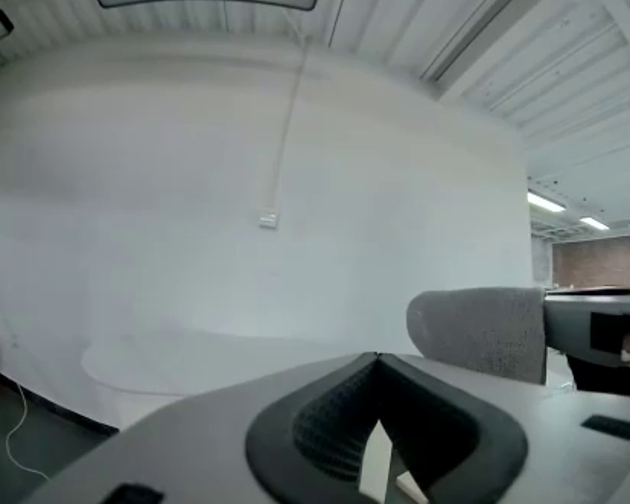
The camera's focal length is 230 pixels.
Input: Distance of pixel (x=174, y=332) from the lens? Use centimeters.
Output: Somewhere near 107.4 cm.
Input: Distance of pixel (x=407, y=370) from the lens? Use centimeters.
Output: Somewhere near 8.7 cm.
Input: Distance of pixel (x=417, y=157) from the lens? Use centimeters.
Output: Somewhere near 129.4 cm.
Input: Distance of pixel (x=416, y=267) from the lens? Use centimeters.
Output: Somewhere near 124.9 cm.
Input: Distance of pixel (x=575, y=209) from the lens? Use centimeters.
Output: Somewhere near 246.3 cm.
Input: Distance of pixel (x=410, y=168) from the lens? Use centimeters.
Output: Somewhere near 128.2 cm.
